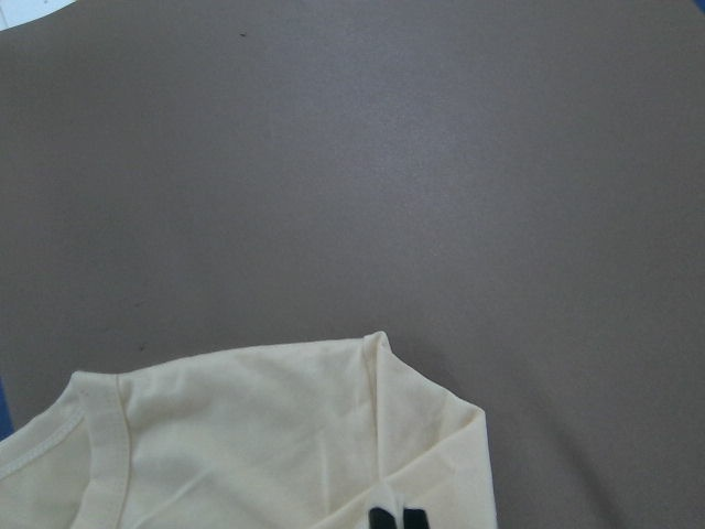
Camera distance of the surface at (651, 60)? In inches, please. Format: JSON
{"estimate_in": 9.9}
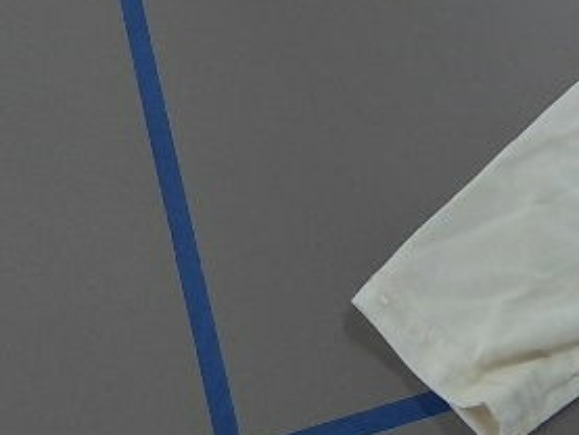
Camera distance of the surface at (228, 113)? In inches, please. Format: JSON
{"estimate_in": 18.0}
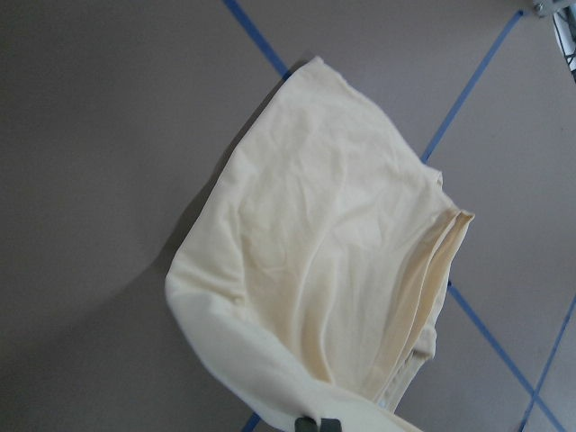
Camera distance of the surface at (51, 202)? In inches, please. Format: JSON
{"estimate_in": 10.8}
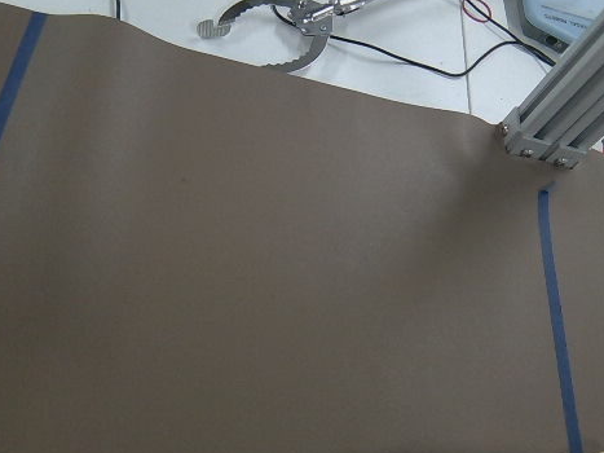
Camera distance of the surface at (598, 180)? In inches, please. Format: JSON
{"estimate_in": 20.1}
